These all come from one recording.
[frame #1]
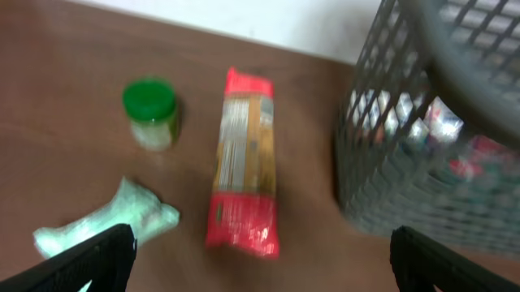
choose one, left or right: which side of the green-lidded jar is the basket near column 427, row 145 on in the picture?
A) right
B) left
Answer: A
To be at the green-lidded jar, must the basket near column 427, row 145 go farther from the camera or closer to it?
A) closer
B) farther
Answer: B
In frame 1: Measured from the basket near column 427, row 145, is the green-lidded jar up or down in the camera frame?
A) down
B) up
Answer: B
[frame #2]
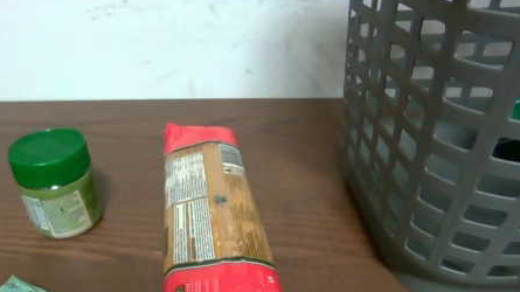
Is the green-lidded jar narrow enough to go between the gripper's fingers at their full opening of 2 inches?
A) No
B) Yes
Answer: A
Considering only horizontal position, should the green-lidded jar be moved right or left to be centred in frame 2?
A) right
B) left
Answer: A
